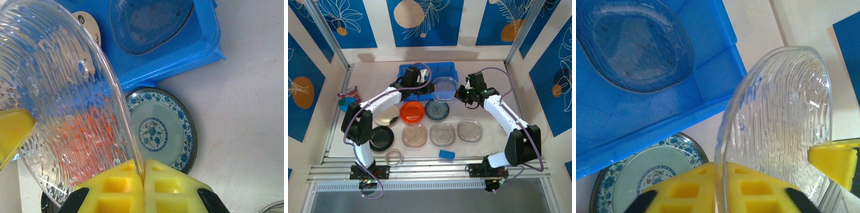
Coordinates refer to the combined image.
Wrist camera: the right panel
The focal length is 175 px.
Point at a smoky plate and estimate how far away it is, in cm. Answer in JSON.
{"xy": [633, 44], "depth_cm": 23.6}
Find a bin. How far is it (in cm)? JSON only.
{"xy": [642, 115], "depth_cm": 23.0}
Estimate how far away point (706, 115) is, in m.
0.183
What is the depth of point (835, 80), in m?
0.533
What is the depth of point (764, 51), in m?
0.472
